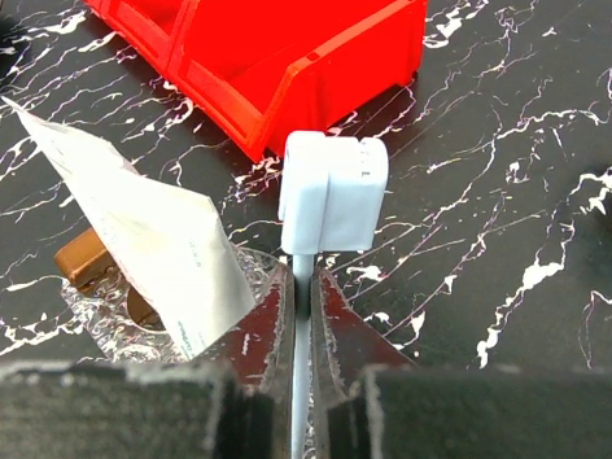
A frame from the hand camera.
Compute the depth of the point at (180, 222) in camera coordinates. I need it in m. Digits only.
0.125
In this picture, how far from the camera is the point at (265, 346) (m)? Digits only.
0.090
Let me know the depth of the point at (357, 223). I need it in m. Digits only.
0.114
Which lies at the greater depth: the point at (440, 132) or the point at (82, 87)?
point at (82, 87)
